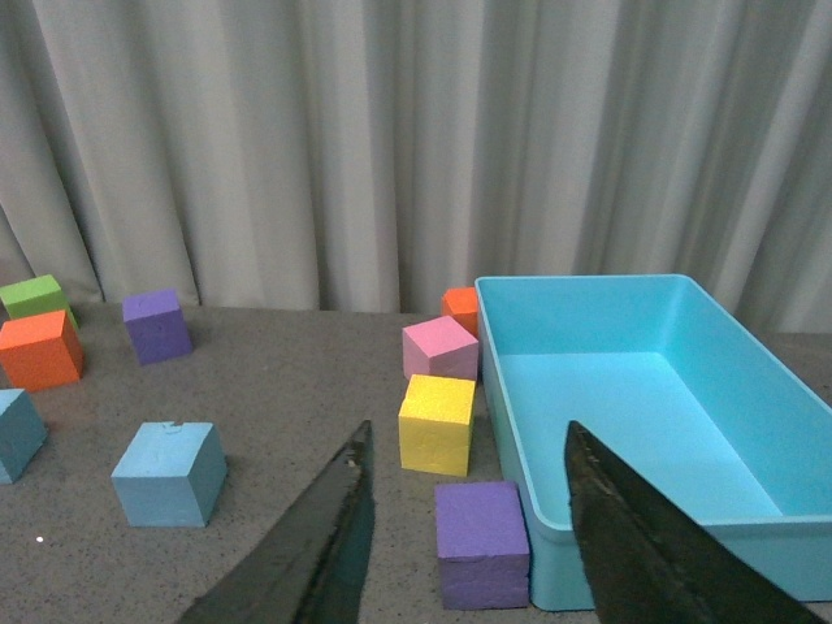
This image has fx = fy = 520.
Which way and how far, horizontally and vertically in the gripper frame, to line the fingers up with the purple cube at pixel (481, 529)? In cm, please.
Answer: right 3.4 centimetres, then down 22.1 centimetres
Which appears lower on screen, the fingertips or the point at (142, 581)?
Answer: the point at (142, 581)
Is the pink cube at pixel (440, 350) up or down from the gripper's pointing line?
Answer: down
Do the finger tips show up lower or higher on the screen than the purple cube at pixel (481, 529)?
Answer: higher
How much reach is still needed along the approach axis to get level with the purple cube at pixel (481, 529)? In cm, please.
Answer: approx. 14.8 centimetres
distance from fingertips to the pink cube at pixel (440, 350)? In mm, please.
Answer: approx. 412 millimetres
